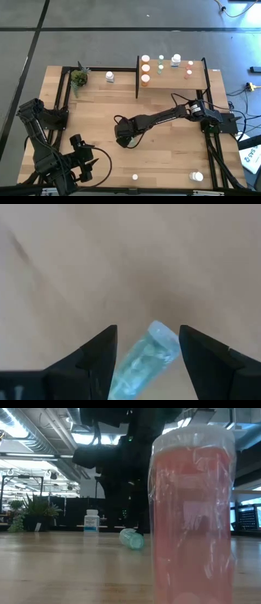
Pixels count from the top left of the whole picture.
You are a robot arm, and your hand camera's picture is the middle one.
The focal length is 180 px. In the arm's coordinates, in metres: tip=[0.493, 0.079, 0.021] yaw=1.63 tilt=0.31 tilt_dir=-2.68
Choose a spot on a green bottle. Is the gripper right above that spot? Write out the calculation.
Green bottle: pixel (144, 359)
Where the gripper would land: (154, 322)
Gap right in the picture ≈ -0.008 m
Gap up in the picture ≈ -0.028 m
Picture right, in the arm's axes = (cos(yaw), sin(yaw)) = (cos(1.63), sin(1.63)) = (-0.059, 0.998)
Picture up, in the arm's axes = (-sin(yaw), cos(yaw)) = (-0.998, -0.059)
Move = gap right · picture right + gap up · picture up = -0.008 · (-0.059, 0.998) + (-0.028) · (-0.998, -0.059) = (0.028, -0.006) m
Target = tip + move = (0.493, 0.079) + (0.028, -0.006) = (0.521, 0.073) m
Length of the move = √(0.028² + (-0.006)²) = 0.029 m
Lined up (within 0.02 m)? 0.029 ≥ 0.02, so no
